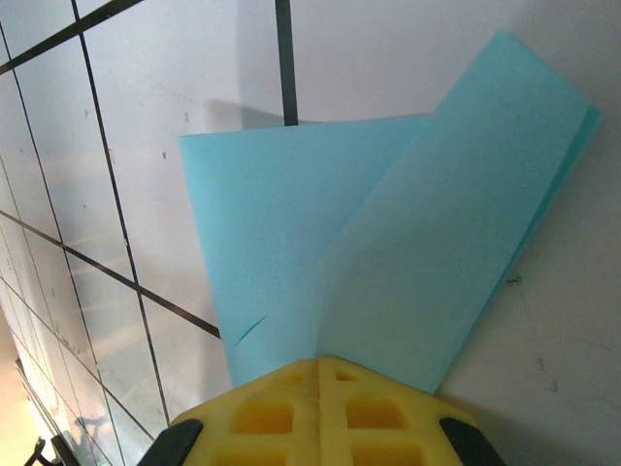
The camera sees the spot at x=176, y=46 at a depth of 9.7 cm.
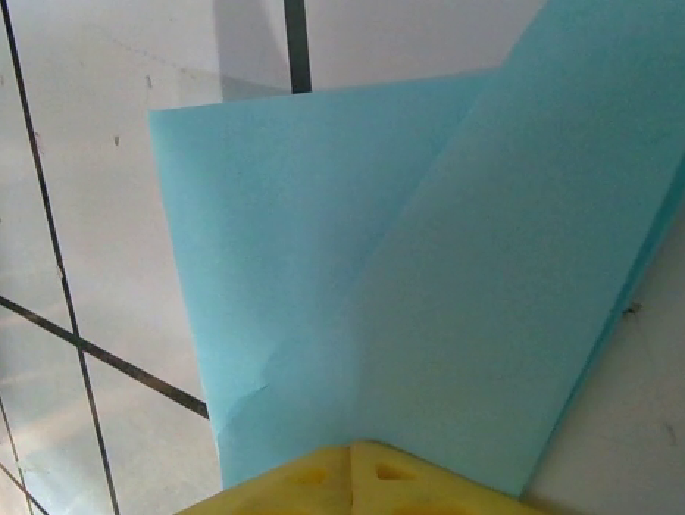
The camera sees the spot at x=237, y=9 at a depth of 8.5 cm.
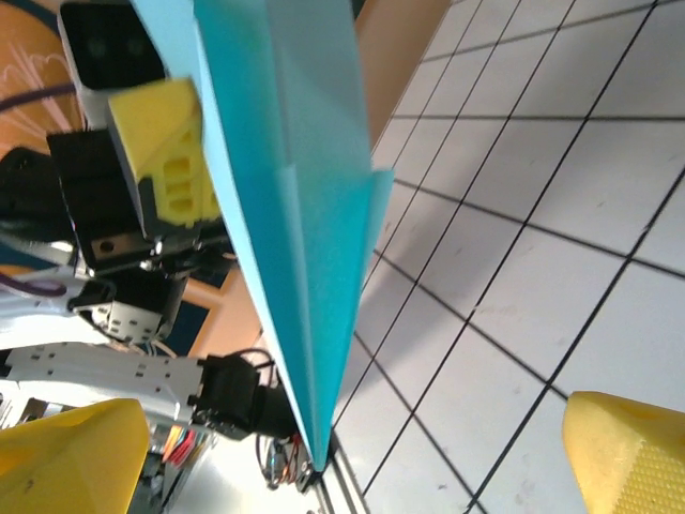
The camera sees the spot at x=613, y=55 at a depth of 35.5 cm.
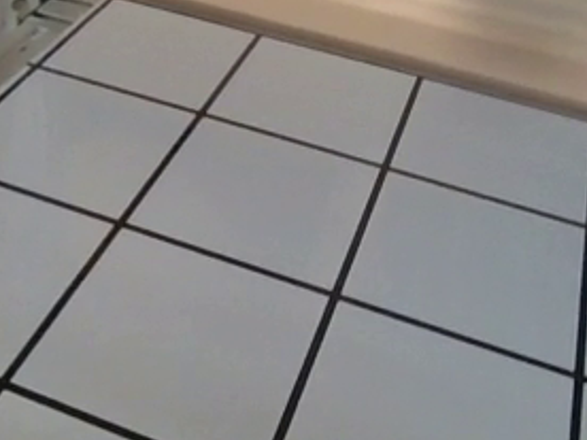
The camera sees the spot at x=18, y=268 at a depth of 34.2 cm.
